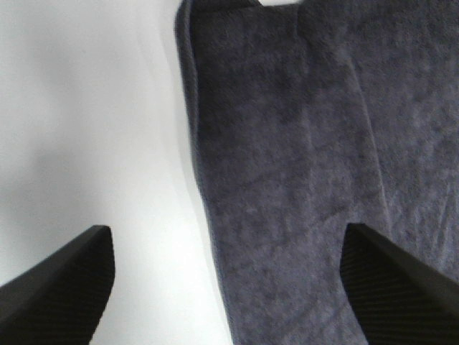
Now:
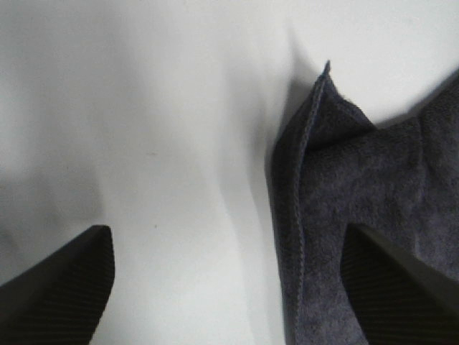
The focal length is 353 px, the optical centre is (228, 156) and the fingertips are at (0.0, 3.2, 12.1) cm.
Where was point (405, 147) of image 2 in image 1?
[281, 17]
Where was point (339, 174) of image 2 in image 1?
[229, 33]
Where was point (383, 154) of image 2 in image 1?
[264, 21]
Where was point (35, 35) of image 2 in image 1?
out of view
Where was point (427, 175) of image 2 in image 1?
[308, 49]
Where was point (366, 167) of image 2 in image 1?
[252, 31]
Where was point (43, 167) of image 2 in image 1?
out of view
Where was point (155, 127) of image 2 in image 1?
out of view
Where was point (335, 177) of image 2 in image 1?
[226, 35]
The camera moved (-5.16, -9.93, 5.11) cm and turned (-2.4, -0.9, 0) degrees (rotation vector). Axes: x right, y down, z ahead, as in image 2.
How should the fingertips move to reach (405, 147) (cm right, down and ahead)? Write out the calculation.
Same point in image 1: (281, 17)
Lens distortion: small
Corrected for the turn = (281, 17) rotated by (2.4, 0.9, 0) degrees = (288, -1)
Shift in y = -1 - 147 = -148 px
Pixels from centre = -1 - 156 = -157 px
Depth = (focal length * move down - pixels from centre * move ahead) / shift = (353 * (-9.93) - (-157) * 5.11) / (-148) = (-3505.29 - (-802.27)) / (-148) = -2703.02 / (-148) = 18.3 cm
Right of the camera = (x - centre x) * depth / focal length = (405 - 228) * 18.3 / 353 = 9.2 cm
Down from the camera = (y - centre y) * depth / focal length = (147 - 156) * 18.3 / 353 = -0.5 cm
Offset = (right, down, depth) - fingertips = (9.2, -0.5, 18.3) - (0.0, 3.2, 12.1) = (9.2, -3.7, 6.2) cm
Between the fingers? no
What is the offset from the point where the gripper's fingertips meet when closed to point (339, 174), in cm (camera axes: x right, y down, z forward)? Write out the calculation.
Same point in image 1: (229, 33)
Lens distortion: small
Corrected for the turn = (229, 33) rotated by (2.4, 0.9, 0) degrees = (235, 16)
Shift in y = 16 - 174 = -158 px
Pixels from centre = 16 - 156 = -140 px
Depth = (focal length * move down - pixels from centre * move ahead) / shift = (353 * (-9.93) - (-140) * 5.11) / (-158) = (-3505.29 - (-715.4)) / (-158) = -2789.89 / (-158) = 17.7 cm
Right of the camera = (x - centre x) * depth / focal length = (339 - 228) * 17.7 / 353 = 5.6 cm
Down from the camera = (y - centre y) * depth / focal length = (174 - 156) * 17.7 / 353 = 0.9 cm
Offset = (right, down, depth) - fingertips = (5.6, 0.9, 17.7) - (0.0, 3.2, 12.1) = (5.6, -2.3, 5.6) cm
Between the fingers? no
